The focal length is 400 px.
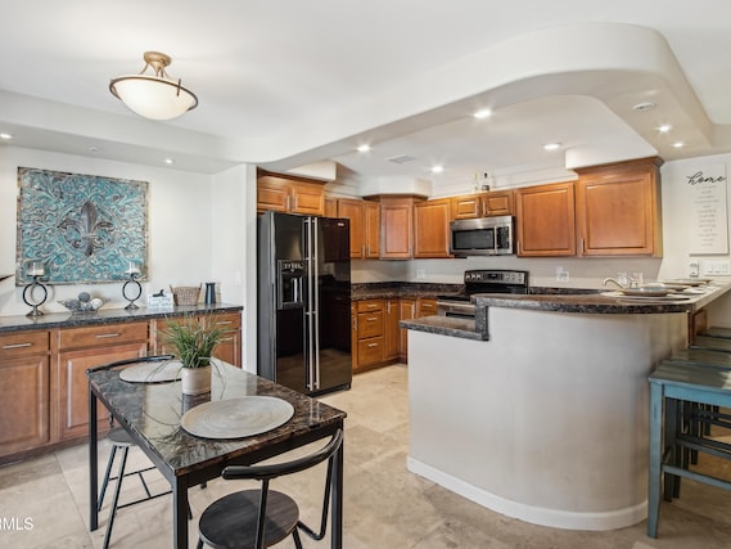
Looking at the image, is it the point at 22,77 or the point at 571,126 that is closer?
the point at 22,77

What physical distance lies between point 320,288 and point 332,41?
2.40 m

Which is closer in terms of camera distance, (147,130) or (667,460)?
(667,460)

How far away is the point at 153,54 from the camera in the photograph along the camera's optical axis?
2.18 metres

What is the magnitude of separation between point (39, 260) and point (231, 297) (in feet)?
5.13

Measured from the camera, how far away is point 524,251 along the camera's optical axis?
457 cm

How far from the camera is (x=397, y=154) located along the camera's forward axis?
13.8ft

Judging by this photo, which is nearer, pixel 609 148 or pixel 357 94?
pixel 357 94

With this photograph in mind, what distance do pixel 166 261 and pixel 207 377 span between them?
263cm

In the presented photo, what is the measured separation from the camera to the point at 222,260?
4.04 m

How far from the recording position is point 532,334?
2.13 meters

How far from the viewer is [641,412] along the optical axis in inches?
83.0

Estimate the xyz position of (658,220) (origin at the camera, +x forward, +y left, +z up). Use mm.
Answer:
(3850, -2725, 504)

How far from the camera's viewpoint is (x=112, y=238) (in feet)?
11.6

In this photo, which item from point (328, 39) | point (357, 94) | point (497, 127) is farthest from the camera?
point (497, 127)

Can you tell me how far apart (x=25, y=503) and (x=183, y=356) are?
5.32ft

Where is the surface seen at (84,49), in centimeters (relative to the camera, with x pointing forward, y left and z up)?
(214, 153, 122)

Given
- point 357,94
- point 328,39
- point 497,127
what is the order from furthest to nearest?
point 497,127 → point 357,94 → point 328,39

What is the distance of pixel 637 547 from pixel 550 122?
2.88 m

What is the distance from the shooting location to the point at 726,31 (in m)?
2.06

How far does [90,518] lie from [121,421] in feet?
3.49

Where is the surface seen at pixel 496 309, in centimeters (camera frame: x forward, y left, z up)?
(224, -72, -19)

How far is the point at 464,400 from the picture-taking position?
2347 millimetres
